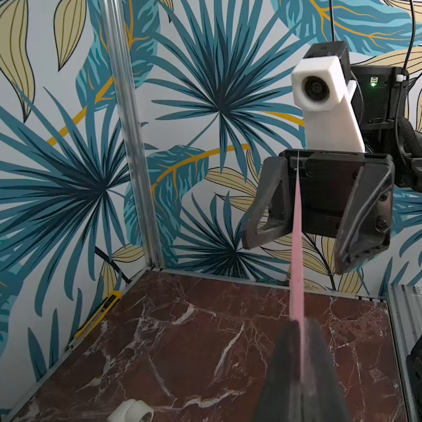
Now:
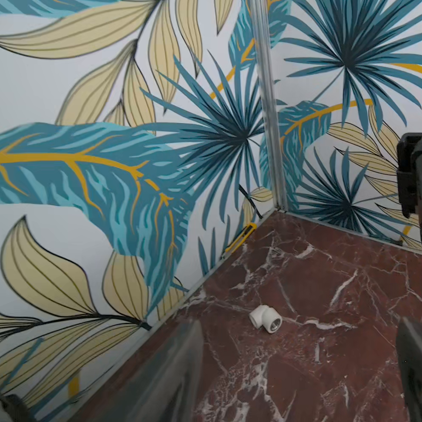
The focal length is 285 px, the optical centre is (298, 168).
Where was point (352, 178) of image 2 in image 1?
[235, 223]
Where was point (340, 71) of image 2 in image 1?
[215, 116]
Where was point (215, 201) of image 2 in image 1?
[57, 273]
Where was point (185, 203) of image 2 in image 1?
[4, 286]
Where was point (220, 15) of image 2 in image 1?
[63, 47]
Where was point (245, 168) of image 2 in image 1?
[104, 225]
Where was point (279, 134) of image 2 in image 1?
[150, 181]
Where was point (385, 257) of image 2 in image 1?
[272, 302]
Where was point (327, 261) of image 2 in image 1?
[211, 320]
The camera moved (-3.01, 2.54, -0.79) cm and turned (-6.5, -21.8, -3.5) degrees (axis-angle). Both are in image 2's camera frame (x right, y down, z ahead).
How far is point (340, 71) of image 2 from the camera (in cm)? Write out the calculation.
Match in image 1: (215, 116)
Lens distortion: small, but non-square pixels can throw off triangulation
Depth by eye ≈ 76.6 cm
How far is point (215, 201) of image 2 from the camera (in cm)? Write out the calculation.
Match in image 1: (57, 273)
Lens distortion: small, but non-square pixels can throw off triangulation
Depth by eye ≈ 80.4 cm
